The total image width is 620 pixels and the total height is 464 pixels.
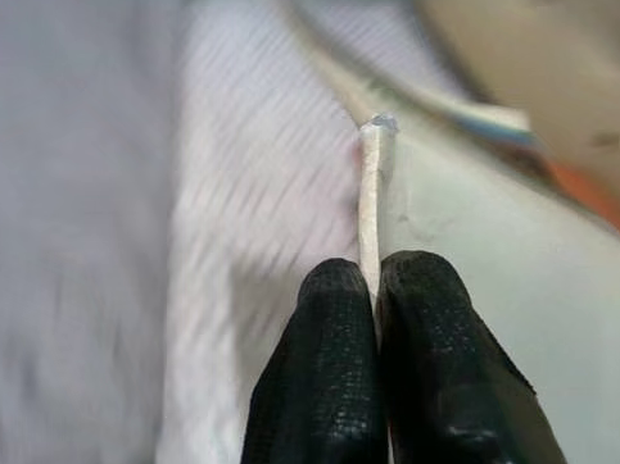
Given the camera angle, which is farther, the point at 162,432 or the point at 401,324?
the point at 162,432

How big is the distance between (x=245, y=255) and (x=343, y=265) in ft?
1.390

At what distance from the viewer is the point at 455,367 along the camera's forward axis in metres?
0.062

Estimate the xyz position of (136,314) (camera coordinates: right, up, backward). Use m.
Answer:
(-0.141, -0.068, -0.430)

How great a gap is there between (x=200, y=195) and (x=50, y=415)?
10.66 inches

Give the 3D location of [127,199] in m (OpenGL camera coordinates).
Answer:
(-0.183, 0.033, -0.529)

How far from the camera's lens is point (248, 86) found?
2.296 feet

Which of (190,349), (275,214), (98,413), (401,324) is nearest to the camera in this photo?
(401,324)

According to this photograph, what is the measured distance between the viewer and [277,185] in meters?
0.571

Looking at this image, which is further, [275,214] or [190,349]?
[275,214]

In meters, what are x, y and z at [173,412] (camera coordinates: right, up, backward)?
(-0.099, -0.131, -0.380)

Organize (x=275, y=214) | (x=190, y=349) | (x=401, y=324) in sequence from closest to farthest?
1. (x=401, y=324)
2. (x=190, y=349)
3. (x=275, y=214)

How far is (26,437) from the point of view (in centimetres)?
34.2

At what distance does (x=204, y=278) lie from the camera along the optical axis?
482 millimetres

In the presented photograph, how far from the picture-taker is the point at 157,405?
0.378m

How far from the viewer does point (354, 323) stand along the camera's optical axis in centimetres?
7.0

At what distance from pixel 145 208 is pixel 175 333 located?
154 millimetres

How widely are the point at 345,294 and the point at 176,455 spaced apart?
12.87 inches

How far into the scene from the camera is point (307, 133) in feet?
2.103

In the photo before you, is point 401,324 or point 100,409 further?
point 100,409

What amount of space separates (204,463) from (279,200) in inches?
11.06

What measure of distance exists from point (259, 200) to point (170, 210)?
0.304 ft

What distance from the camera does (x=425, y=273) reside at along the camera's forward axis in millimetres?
78
